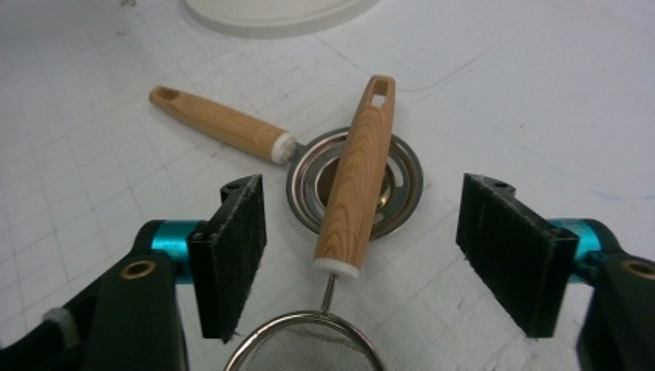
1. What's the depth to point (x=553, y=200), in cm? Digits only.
17.2
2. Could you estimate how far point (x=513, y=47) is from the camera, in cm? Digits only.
23.7
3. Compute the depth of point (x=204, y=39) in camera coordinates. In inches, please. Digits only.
11.2
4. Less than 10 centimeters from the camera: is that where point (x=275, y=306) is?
No
